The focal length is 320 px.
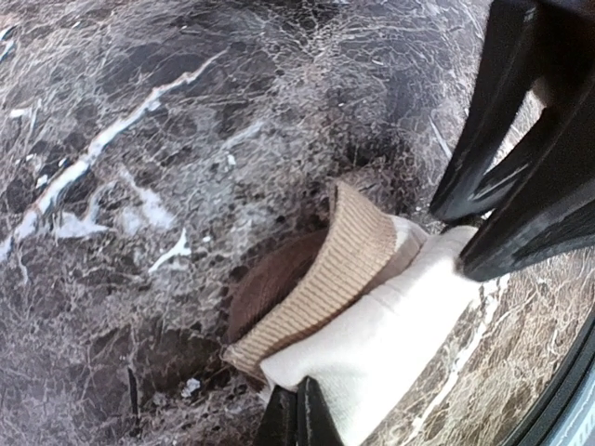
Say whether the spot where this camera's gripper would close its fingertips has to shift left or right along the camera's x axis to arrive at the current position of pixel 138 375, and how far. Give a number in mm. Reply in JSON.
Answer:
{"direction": "left", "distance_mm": 52}

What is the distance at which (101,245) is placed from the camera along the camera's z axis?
0.305 ft

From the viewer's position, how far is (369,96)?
0.127 m

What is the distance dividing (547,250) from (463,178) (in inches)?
1.39

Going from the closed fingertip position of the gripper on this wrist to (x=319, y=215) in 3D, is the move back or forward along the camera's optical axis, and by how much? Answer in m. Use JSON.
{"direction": "forward", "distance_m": 0.023}

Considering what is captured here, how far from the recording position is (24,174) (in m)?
0.087

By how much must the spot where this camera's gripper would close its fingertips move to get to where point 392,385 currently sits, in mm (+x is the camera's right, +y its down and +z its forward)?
(29, -3, -5)

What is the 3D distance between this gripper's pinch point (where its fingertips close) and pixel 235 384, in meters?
0.022

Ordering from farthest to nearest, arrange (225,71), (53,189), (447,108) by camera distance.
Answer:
(447,108)
(225,71)
(53,189)

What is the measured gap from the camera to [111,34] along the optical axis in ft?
0.334

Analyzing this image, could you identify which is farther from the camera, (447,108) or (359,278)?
(447,108)

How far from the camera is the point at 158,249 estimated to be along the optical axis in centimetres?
9.8

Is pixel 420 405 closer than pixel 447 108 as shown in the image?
Yes

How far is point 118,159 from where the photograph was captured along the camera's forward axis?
0.321 feet

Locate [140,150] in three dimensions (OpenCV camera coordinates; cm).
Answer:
(-5.1, -2.6, 10.0)

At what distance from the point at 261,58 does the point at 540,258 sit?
0.123m

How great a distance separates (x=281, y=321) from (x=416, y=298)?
0.130ft

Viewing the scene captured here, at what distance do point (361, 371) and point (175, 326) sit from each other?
6.0 cm

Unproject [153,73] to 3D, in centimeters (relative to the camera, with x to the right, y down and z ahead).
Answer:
(-5.2, -5.7, 10.5)

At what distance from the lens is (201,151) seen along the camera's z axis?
10.6 centimetres

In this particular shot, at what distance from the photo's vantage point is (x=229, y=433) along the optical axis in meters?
0.094

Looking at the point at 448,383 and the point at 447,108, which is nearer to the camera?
the point at 448,383

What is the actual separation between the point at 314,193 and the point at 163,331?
0.071m

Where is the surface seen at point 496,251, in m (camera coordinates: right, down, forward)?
(0.057, 0.007, 0.075)

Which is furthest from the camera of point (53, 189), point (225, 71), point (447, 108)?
point (447, 108)

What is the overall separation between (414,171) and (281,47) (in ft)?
0.252

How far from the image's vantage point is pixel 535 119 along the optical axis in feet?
0.546
